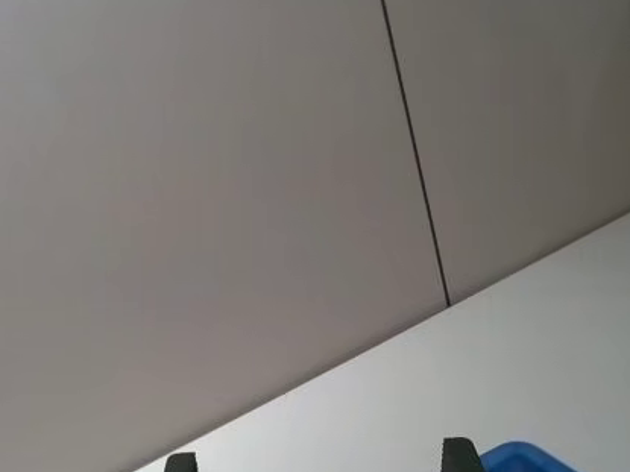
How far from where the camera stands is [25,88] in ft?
1.448

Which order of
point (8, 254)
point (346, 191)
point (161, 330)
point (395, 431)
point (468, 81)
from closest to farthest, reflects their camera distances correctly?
point (8, 254), point (395, 431), point (161, 330), point (346, 191), point (468, 81)

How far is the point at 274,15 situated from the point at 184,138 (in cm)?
13.4

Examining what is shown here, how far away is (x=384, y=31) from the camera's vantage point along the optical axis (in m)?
0.580

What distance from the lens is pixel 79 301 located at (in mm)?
480

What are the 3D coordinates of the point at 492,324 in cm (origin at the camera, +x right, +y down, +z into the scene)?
(17.9, 8.9, 60.9)

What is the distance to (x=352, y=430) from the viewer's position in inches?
19.67

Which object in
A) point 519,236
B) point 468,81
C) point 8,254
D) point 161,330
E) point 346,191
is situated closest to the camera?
point 8,254

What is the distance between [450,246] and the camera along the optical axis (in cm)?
65.8

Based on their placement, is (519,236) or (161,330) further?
(519,236)

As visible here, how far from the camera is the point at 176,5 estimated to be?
1.596 feet

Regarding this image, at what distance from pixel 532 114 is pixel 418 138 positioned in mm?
155

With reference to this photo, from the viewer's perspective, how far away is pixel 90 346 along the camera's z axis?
48.9 centimetres

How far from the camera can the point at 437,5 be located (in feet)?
1.975

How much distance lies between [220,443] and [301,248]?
0.637 ft

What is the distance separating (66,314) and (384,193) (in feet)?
1.050

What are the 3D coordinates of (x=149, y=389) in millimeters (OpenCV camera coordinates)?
(-147, 137, 521)

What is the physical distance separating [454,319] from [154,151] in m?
0.351

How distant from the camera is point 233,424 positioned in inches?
21.73

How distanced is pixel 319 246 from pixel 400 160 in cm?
12.1

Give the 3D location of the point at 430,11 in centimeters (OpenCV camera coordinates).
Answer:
(11.2, -21.9, 60.0)

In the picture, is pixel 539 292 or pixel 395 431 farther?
pixel 539 292

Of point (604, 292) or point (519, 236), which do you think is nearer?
point (604, 292)
